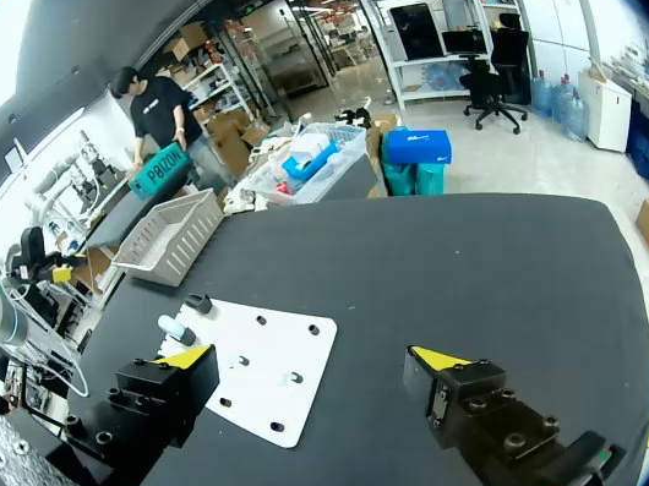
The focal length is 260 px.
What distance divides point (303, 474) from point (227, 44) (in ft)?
12.300

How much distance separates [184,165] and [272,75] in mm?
2740

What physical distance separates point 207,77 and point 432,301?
4.136 metres

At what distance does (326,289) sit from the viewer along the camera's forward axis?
34.1cm

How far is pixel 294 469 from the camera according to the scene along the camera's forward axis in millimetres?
186

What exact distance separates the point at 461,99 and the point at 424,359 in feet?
10.897

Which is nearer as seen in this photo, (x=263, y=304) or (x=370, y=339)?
(x=370, y=339)

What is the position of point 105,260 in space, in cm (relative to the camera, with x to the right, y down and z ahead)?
(-253.2, 16.7, 220.7)

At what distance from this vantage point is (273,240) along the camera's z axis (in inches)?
18.10

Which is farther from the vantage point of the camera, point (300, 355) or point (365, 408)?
point (300, 355)

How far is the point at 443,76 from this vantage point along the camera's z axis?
2.254 metres

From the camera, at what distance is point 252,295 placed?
0.381m

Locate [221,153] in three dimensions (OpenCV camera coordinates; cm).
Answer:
(-114.3, -101.5, 260.6)

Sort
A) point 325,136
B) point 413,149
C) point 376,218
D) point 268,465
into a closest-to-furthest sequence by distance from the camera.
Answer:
point 268,465
point 376,218
point 325,136
point 413,149

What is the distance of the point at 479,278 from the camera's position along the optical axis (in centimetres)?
26.5

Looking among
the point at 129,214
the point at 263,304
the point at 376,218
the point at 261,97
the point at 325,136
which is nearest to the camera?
the point at 263,304

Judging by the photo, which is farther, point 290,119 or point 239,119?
point 290,119

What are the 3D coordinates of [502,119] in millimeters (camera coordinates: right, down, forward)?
(1749, -1224, 1870)

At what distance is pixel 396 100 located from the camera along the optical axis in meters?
2.927

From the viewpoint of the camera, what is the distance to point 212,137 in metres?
2.618

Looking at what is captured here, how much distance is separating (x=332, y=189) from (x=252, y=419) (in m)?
0.639

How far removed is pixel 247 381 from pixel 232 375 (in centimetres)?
2.8

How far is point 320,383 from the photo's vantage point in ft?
0.825
